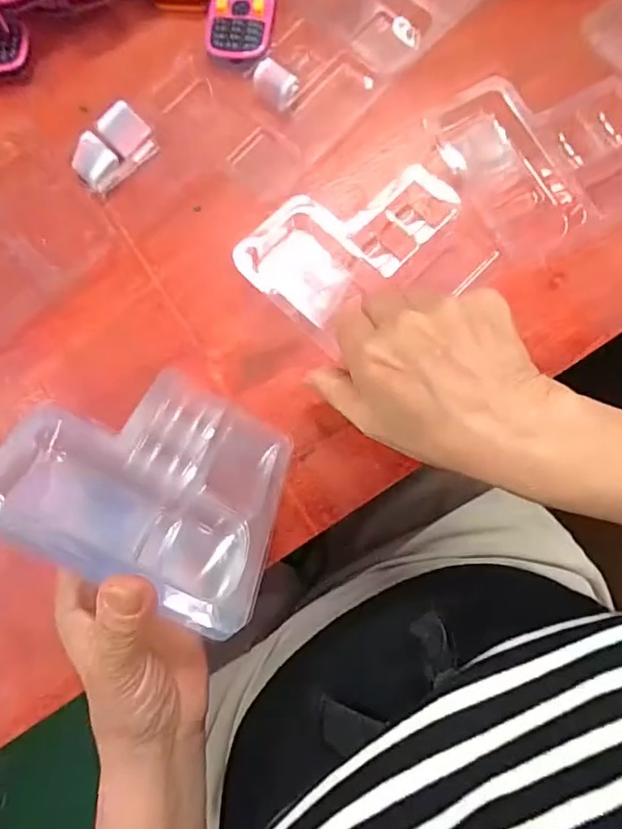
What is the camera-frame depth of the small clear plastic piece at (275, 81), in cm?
35.2
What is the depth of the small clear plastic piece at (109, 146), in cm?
34.6
